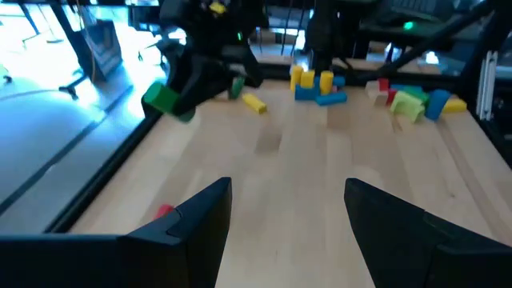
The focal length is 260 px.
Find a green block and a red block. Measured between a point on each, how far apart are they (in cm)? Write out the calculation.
Green block: pixel (408, 106), depth: about 58.0 cm
Red block: pixel (392, 92), depth: about 61.6 cm
Offset in the image plane: about 4.4 cm
Depth offset = 61.6 - 58.0 = 3.6 cm
Distance = sqrt(offset in the image plane^2 + depth offset^2) = sqrt(4.4^2 + 3.6^2) = 5.7 cm
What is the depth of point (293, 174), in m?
0.462
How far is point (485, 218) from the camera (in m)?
0.386
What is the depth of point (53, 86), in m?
2.555
